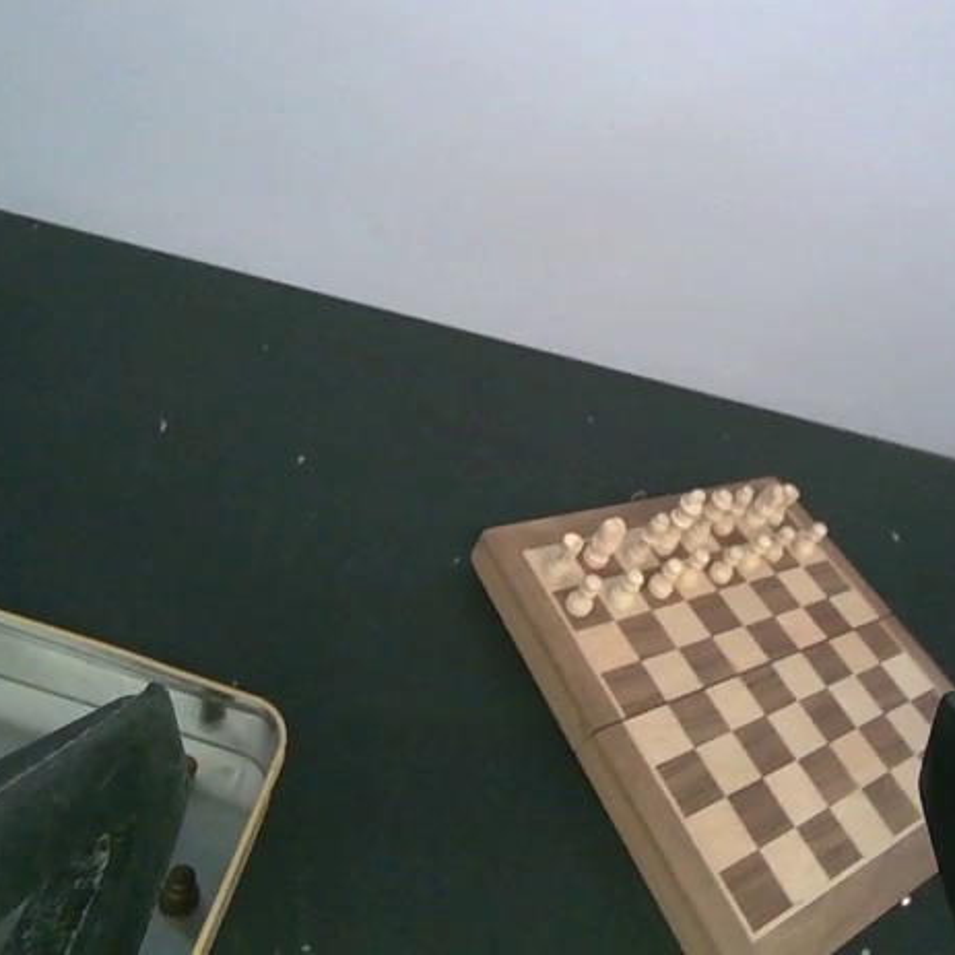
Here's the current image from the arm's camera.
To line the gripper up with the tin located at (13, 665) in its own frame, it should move 23.8 cm left and 15.8 cm down.
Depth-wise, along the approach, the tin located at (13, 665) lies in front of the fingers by 20.2 cm.
